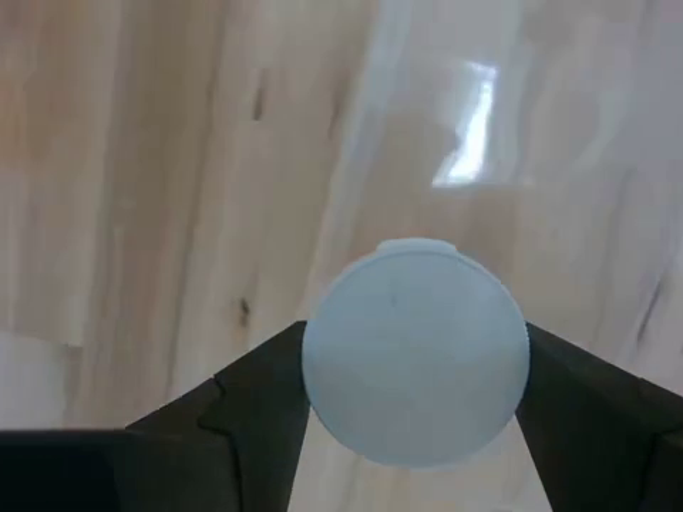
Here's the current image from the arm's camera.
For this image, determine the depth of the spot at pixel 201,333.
18.0 centimetres

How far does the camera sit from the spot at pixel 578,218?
16.6 centimetres

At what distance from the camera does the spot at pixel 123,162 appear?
16.7 centimetres

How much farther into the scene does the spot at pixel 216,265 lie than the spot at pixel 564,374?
9.8 centimetres

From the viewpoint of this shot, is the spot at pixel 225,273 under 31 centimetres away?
yes

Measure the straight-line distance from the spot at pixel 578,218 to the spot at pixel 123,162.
16.6 centimetres

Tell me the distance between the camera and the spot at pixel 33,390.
18.7 centimetres

